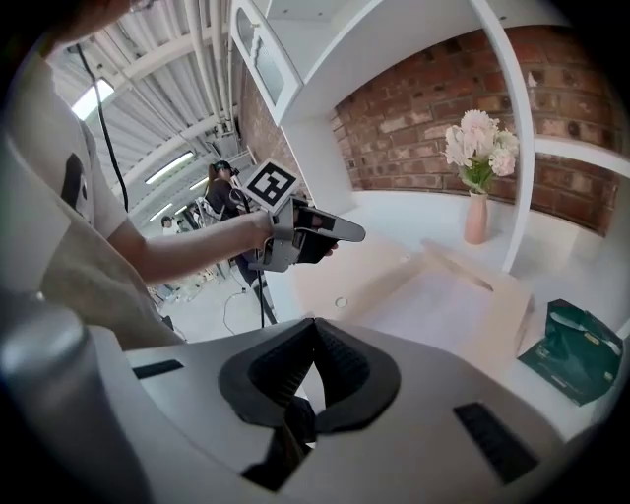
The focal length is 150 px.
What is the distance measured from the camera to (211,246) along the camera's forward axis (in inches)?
7.83

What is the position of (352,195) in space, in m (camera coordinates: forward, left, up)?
(0.775, -0.207, 0.284)

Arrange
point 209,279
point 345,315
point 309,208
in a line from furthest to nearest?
1. point 209,279
2. point 345,315
3. point 309,208

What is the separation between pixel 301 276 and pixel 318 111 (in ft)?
2.26

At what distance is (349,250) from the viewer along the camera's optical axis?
46.5cm

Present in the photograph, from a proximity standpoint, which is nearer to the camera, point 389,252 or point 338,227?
point 338,227

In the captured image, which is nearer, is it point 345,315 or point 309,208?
point 309,208

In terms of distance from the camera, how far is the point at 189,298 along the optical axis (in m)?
2.44

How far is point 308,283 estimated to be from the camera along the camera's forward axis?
412mm

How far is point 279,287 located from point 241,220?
0.29 meters

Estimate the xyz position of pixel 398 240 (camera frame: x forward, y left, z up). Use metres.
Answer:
(0.413, -0.249, 0.021)

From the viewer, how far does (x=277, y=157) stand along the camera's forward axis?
1701 mm

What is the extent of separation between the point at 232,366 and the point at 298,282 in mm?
386

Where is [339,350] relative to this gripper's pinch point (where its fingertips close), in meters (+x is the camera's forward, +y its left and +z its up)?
(-0.030, -0.021, -0.007)

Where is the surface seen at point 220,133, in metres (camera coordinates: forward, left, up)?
(2.305, 1.909, 2.329)

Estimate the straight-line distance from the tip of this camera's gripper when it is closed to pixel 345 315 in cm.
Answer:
21.2

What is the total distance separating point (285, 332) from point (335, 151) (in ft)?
2.60

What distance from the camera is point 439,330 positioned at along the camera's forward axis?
0.18m

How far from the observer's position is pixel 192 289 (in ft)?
8.75

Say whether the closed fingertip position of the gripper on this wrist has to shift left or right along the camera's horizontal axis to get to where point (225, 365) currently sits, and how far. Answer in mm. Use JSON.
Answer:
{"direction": "left", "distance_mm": 31}

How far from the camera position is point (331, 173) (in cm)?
69.0

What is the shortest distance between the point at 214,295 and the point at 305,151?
2.59 m

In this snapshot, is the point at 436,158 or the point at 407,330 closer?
the point at 407,330

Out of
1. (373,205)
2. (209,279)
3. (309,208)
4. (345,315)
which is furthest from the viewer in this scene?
(209,279)

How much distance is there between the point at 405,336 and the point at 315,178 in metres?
0.68

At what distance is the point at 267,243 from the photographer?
221 millimetres

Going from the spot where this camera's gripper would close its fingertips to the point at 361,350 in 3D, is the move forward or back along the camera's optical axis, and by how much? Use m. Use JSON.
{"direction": "back", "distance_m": 0.042}
